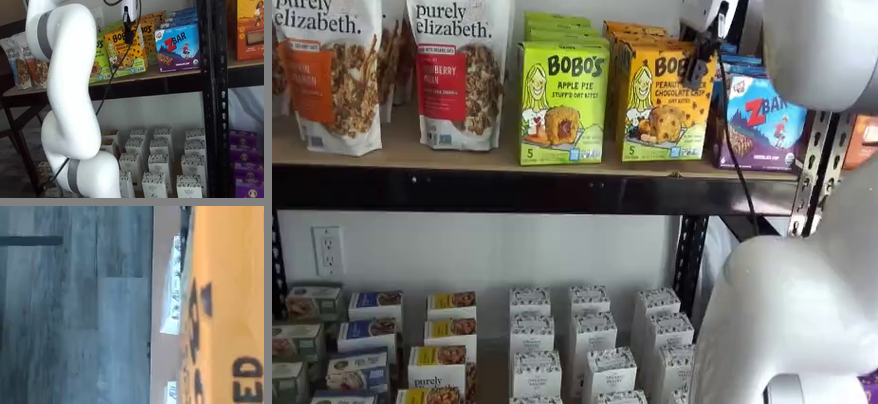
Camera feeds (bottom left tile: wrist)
The distance between the camera and the surface at (71, 217) comes out to 106.3 cm.
From the lens, the surface at (85, 217) is about 106.3 cm away.
Going straight from the surface at (151, 328) to the surface at (71, 217) covers 27.5 cm.
Going straight from the surface at (132, 313) to the surface at (85, 217) covers 20.9 cm.
